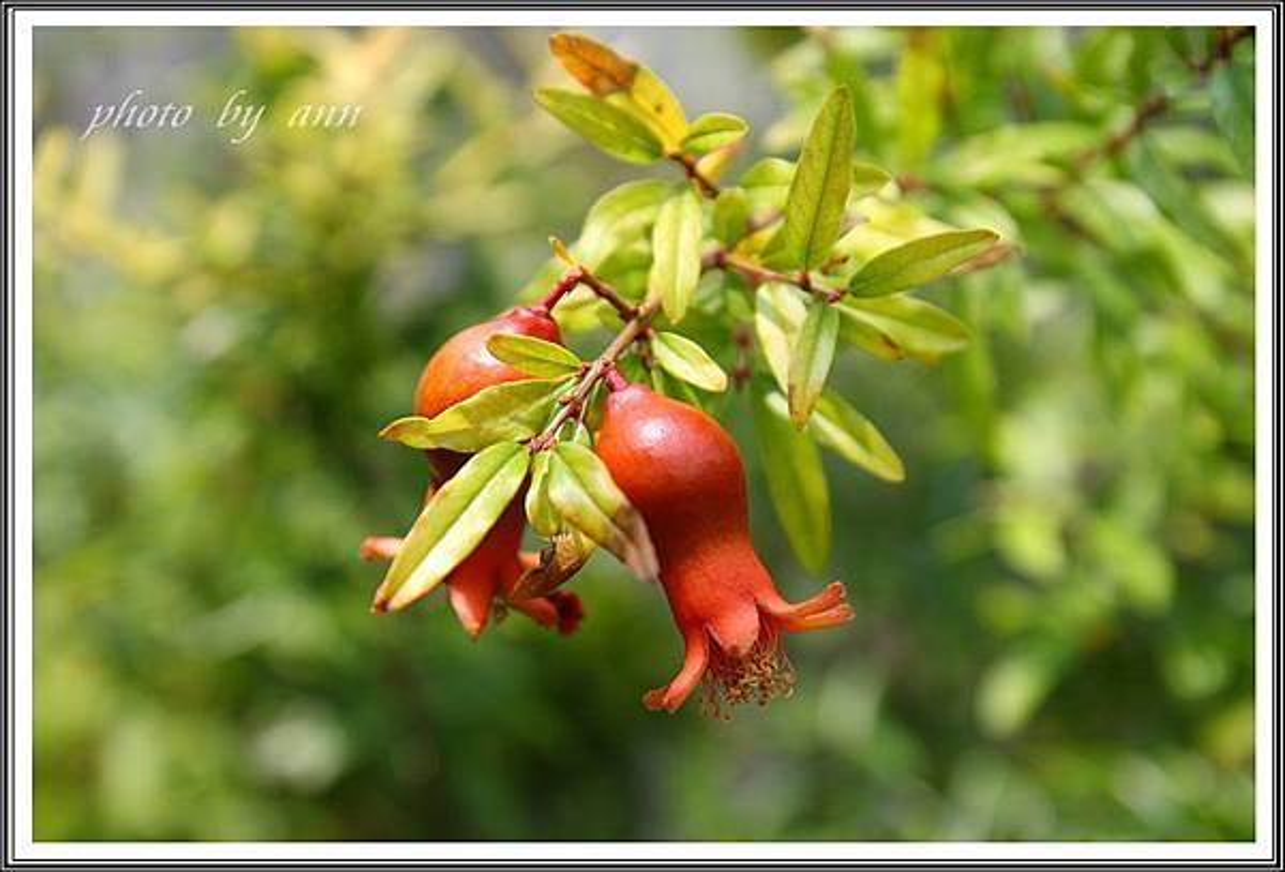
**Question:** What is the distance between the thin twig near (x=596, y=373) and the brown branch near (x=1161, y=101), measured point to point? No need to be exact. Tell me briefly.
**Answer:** Just about 14 cm.

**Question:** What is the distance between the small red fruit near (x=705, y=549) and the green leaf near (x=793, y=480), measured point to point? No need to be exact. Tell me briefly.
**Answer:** Just about 5 cm.

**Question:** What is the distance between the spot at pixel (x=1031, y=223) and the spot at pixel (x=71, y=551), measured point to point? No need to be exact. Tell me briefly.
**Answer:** Just about 28 cm.

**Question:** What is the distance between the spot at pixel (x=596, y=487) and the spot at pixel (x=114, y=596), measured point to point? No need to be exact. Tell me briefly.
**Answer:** Just about 31 cm.

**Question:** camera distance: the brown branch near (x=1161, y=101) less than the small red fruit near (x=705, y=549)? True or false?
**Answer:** False

